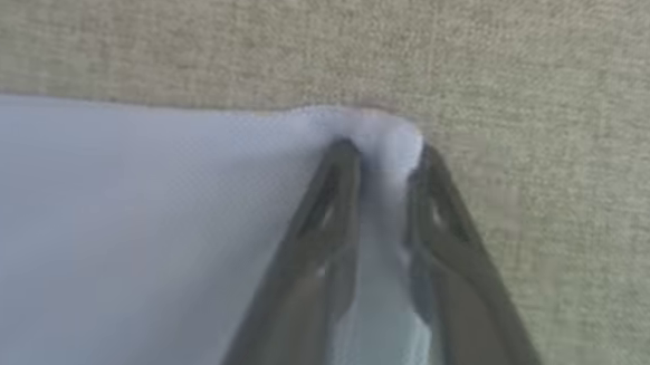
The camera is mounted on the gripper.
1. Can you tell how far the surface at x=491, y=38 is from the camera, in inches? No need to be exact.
4in
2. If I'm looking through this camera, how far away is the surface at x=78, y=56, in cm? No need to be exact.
9cm
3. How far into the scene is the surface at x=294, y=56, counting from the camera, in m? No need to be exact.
0.09m
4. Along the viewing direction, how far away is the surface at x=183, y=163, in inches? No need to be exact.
4in
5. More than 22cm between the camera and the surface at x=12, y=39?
No
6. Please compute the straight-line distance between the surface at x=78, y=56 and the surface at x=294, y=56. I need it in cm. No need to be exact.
4cm
